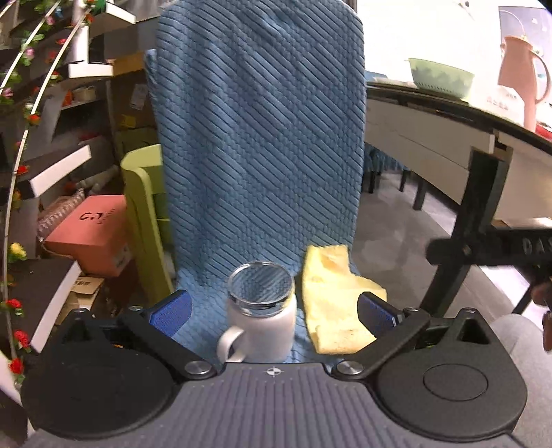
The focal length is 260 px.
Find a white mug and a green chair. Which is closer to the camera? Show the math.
White mug: at (262, 325), depth ~ 25.5 cm
Green chair: at (145, 213), depth ~ 52.0 cm
Comparison: 25.5 < 52.0
Answer: white mug
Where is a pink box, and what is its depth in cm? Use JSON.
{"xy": [91, 237], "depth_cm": 61.4}
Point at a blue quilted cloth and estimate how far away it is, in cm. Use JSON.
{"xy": [258, 138], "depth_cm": 38.5}
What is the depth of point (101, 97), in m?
1.408
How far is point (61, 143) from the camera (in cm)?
127.6
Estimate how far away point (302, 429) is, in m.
0.041
